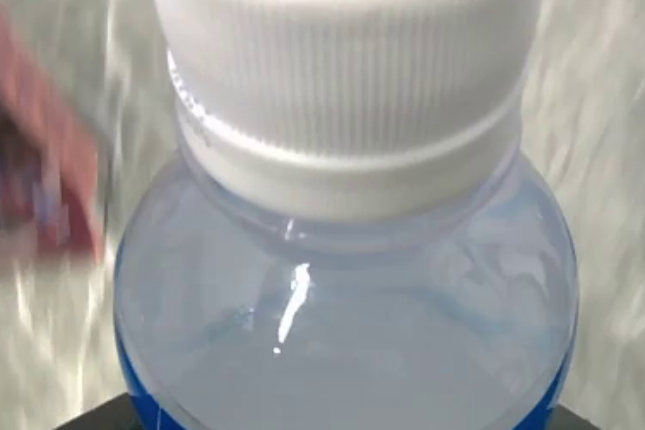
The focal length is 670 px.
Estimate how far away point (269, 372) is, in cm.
7.1
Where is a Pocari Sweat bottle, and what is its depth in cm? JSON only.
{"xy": [344, 271], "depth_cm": 6.8}
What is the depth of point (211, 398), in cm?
7.3
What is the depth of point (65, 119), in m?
0.286
